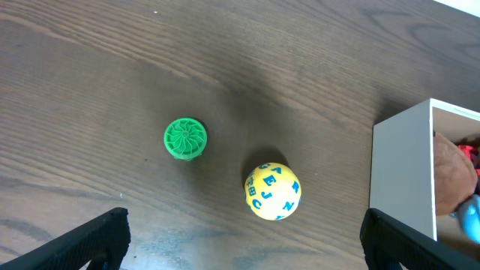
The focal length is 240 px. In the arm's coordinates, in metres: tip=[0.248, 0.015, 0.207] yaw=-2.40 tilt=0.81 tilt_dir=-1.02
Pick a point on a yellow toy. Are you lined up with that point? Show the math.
Yellow toy: pixel (272, 184)
Where the gripper would land if lowered straight down: (206, 219)
Gap right in the image ≈ 0.065 m
Gap up in the image ≈ 0.037 m
Image right, in the arm's axes = (cos(yaw), sin(yaw)) = (cos(-2.40), sin(-2.40)) = (-0.737, -0.675)
Image up, in the arm's axes = (-sin(yaw), cos(yaw)) = (0.675, -0.737)
Move = gap right × image right + gap up × image up = 0.065 × (-0.737, -0.675) + 0.037 × (0.675, -0.737) = (-0.023, -0.071) m
Target = tip + move = (0.248, 0.015) + (-0.023, -0.071) = (0.225, -0.056) m
Length of the move = √((-0.023)² + (-0.071)²) = 0.075 m
Lined up (within 0.02 m)? 0.075 ≥ 0.02, so no
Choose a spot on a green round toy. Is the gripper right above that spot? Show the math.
Green round toy: pixel (185, 132)
Where the gripper would land if lowered straight down: (206, 219)
Gap right in the image ≈ -0.032 m
Gap up in the image ≈ 0.101 m
Image right, in the arm's axes = (cos(yaw), sin(yaw)) = (cos(-2.40), sin(-2.40)) = (-0.737, -0.675)
Image up, in the arm's axes = (-sin(yaw), cos(yaw)) = (0.675, -0.737)
Move = gap right × image right + gap up × image up = -0.032 × (-0.737, -0.675) + 0.101 × (0.675, -0.737) = (0.092, -0.053) m
Target = tip + move = (0.248, 0.015) + (0.092, -0.053) = (0.340, -0.038) m
Length of the move = √(0.092² + (-0.053)²) = 0.106 m
Lined up (within 0.02 m)? 0.106 ≥ 0.02, so no
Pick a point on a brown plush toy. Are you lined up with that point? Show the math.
Brown plush toy: pixel (455, 173)
Where the gripper would land if lowered straight down: (206, 219)
Gap right in the image ≈ 0.279 m
Gap up in the image ≈ 0.051 m
Image right, in the arm's axes = (cos(yaw), sin(yaw)) = (cos(-2.40), sin(-2.40)) = (-0.737, -0.675)
Image up, in the arm's axes = (-sin(yaw), cos(yaw)) = (0.675, -0.737)
Move = gap right × image right + gap up × image up = 0.279 × (-0.737, -0.675) + 0.051 × (0.675, -0.737) = (-0.171, -0.226) m
Target = tip + move = (0.248, 0.015) + (-0.171, -0.226) = (0.077, -0.211) m
Length of the move = √((-0.171)² + (-0.226)²) = 0.283 m
Lined up (within 0.02 m)? 0.283 ≥ 0.02, so no
